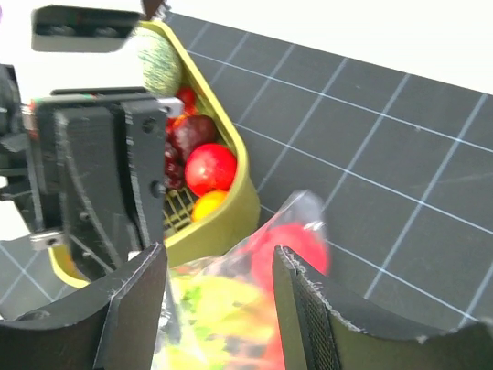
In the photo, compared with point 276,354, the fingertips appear higher.
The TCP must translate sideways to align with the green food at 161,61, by 9cm to the left.
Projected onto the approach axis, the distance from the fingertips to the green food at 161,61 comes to 39cm.
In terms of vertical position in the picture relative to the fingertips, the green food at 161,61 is further up.
